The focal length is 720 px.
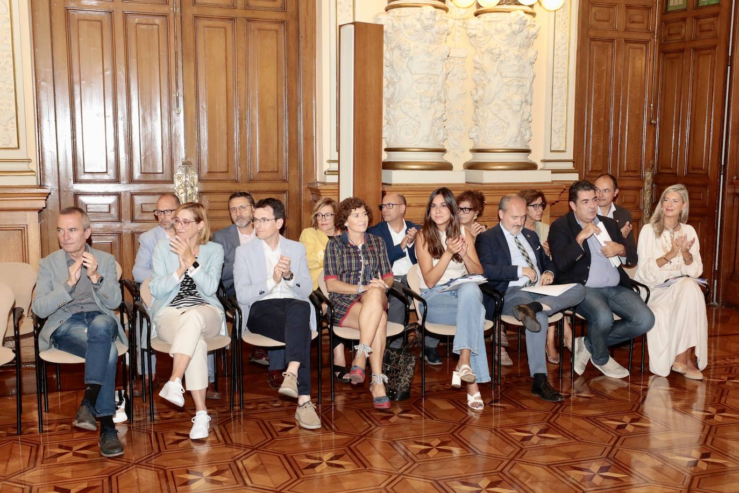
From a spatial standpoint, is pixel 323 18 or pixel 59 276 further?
pixel 323 18

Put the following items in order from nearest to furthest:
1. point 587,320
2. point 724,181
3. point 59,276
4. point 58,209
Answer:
point 59,276 → point 587,320 → point 58,209 → point 724,181

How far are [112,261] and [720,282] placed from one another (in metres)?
6.13

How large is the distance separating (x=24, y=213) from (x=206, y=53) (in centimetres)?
206

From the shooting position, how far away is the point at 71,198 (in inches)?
239

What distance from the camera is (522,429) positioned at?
4.06 meters

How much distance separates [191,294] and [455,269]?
171 cm

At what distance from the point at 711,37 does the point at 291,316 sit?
222 inches

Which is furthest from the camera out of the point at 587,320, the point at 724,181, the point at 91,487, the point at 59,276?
the point at 724,181

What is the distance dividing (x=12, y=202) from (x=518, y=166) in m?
4.15

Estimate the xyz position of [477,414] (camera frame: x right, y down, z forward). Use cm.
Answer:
(64, 100, 429)

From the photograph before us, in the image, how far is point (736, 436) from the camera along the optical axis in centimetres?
396

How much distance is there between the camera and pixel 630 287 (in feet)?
16.9

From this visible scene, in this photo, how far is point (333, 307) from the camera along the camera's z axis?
4500 millimetres

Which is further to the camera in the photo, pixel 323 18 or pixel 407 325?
pixel 323 18

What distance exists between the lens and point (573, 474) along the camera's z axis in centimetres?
349

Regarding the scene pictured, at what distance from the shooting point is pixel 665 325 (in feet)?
16.6

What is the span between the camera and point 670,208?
17.0 feet

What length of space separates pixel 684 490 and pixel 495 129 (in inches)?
150

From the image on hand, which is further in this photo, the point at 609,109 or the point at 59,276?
the point at 609,109

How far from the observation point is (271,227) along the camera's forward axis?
443 cm

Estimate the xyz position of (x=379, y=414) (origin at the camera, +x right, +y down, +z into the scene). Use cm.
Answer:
(6, 99, 427)

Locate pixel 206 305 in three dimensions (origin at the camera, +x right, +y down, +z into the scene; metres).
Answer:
(-0.95, 0.35, 4.22)
